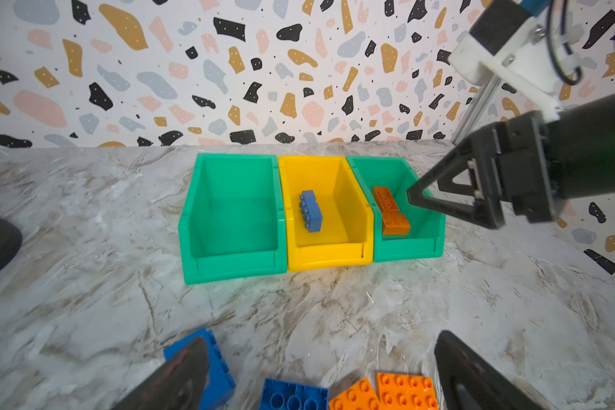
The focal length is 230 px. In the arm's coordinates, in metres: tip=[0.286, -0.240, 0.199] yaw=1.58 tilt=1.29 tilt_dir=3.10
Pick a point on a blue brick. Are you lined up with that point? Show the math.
Blue brick: at (293, 396)
Where the gripper would land, going straight down: below the picture
Gap right in the picture ~ 0.003 m
Gap up in the picture ~ 0.014 m
Picture right, in the arm's axes = (cos(yaw), sin(yaw)) = (cos(1.58), sin(1.58)) = (-0.009, 1.000)
Picture up, in the arm's axes = (-sin(yaw), cos(yaw)) = (-1.000, -0.009)
Move = gap right * picture right + gap up * picture up = 0.003 * (-0.009, 1.000) + 0.014 * (-1.000, -0.009) = (-0.014, 0.003) m
New position = tip + move = (0.286, -0.240) + (-0.014, 0.003) = (0.272, -0.237) m
Length of the move = sqrt((-0.014)**2 + 0.003**2) = 0.014 m
Lined up (within 0.02 m)? 0.014 < 0.02, so yes
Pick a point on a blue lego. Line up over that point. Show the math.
Blue lego: at (311, 210)
Where the gripper would land, going straight down: below the picture
Gap right in the picture ~ 0.011 m
Gap up in the picture ~ 0.238 m
Picture right, in the arm's axes = (cos(yaw), sin(yaw)) = (cos(1.58), sin(1.58)) = (-0.009, 1.000)
Picture up, in the arm's axes = (-sin(yaw), cos(yaw)) = (-1.000, -0.009)
Move = gap right * picture right + gap up * picture up = 0.011 * (-0.009, 1.000) + 0.238 * (-1.000, -0.009) = (-0.238, 0.009) m
New position = tip + move = (0.286, -0.240) + (-0.238, 0.009) = (0.048, -0.231) m
Length of the move = sqrt((-0.238)**2 + 0.009**2) = 0.238 m
Lined up before the move (within 0.02 m)? 0.238 >= 0.02, so no
